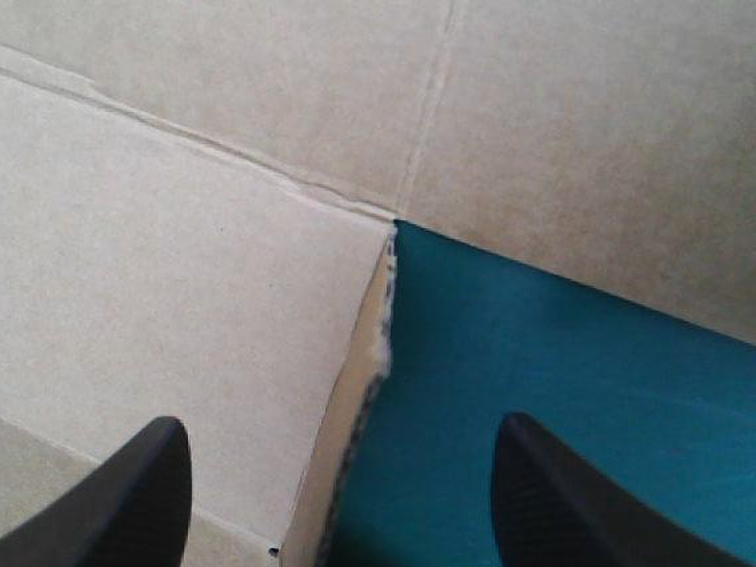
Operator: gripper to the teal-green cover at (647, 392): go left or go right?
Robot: Right.
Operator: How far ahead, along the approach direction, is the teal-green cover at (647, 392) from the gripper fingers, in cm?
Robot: 3.3 centimeters.
